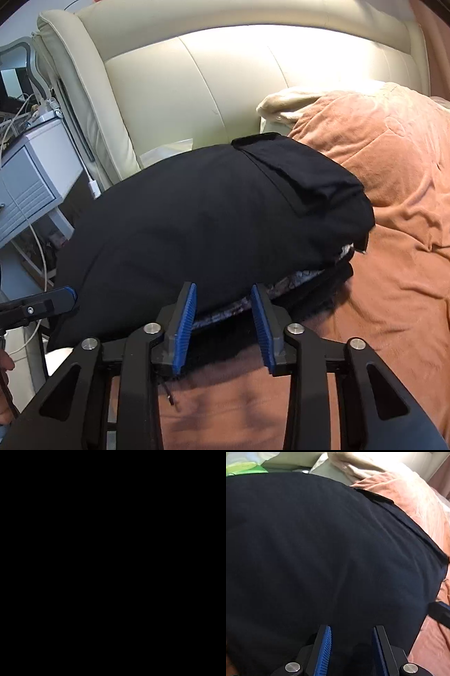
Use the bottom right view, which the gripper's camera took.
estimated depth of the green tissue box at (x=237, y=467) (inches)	12.5
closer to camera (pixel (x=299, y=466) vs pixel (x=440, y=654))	pixel (x=440, y=654)
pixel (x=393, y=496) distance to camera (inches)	18.4
